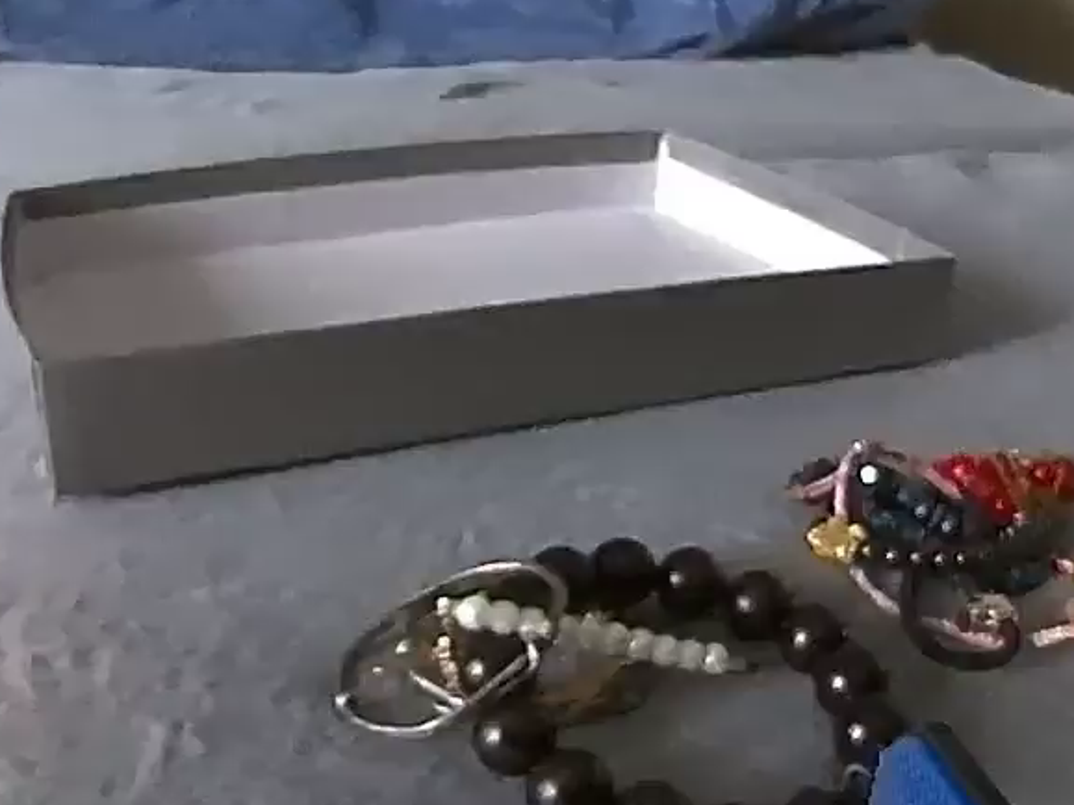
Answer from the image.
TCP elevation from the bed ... 5 centimetres
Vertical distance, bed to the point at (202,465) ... 0 centimetres
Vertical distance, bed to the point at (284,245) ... 0 centimetres
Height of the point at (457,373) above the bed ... 2 centimetres
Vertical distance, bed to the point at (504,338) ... 3 centimetres
